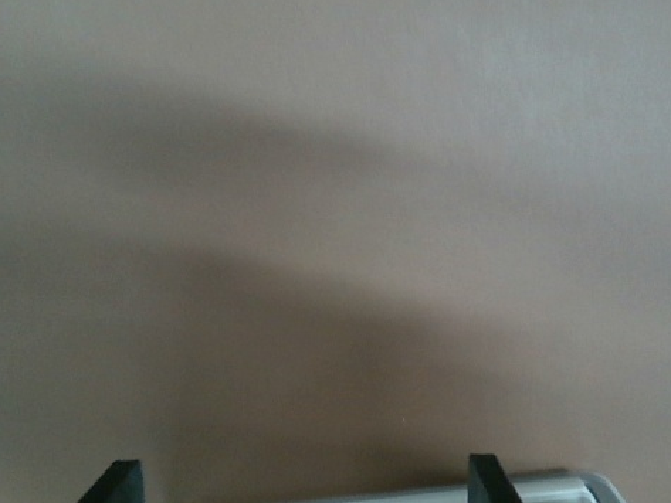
I'm trying to figure out how much farther back the point at [532, 493] is than the point at [603, 61]. Any idea, in metres? Round it. approx. 0.05 m
Check whether the distance from the camera to the point at [98, 142] exceeds 0.1 m. Return a boolean. true
how far away is the point at [355, 305] from the camera in this shot
Measure in metres. Round it. approx. 0.32 m
Would you say the point at [334, 492] or the point at [380, 19] is farther from the camera? the point at [334, 492]
Could you tell me how far apart the point at [334, 492] and the point at [240, 233] really are, in metres? Round it. approx. 0.18 m
The point at [240, 233] — depth, in metres? Round it. approx. 0.30 m
